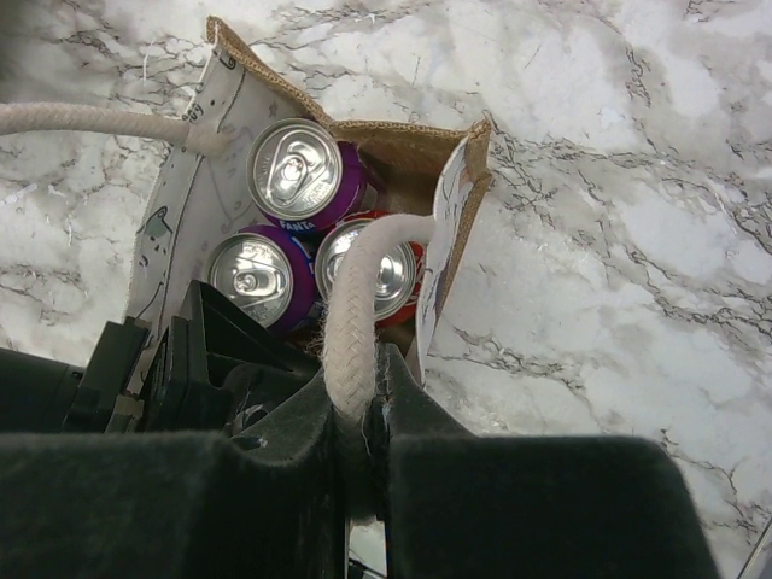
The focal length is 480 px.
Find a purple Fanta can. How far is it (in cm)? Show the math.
Pixel: (309, 180)
Endpoints: (281, 122), (332, 225)
Span in pixels = sqrt((332 - 281)**2 + (225 - 122)**2) = 115 px
Physical span ~ 6.0 cm
Distance = focal length * physical span / span in pixels = 480 * 6.0 / 115 = 25.0 cm
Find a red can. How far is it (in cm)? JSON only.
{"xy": [401, 274], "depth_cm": 24.3}
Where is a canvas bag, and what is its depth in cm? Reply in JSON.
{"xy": [250, 91], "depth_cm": 23.4}
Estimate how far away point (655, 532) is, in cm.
3.1
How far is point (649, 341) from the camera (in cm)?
33.3
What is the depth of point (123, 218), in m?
0.399
